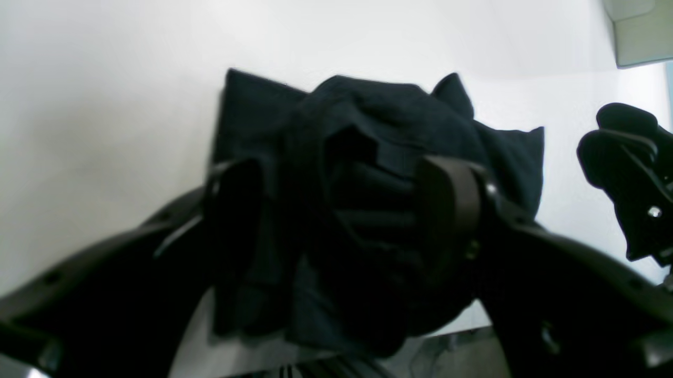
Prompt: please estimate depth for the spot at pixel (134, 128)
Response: That's 137 millimetres.

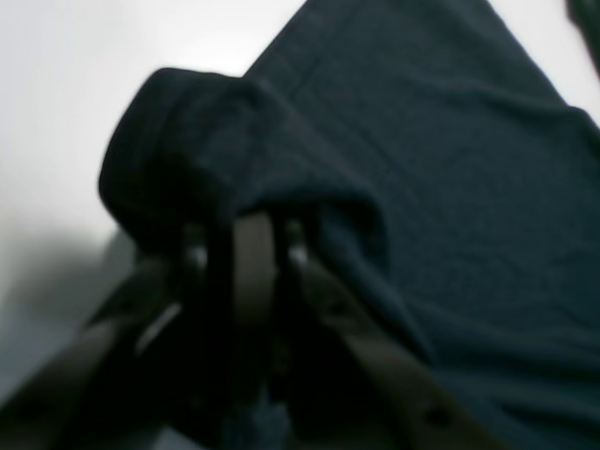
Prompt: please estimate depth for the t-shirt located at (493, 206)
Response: That's 303 millimetres.

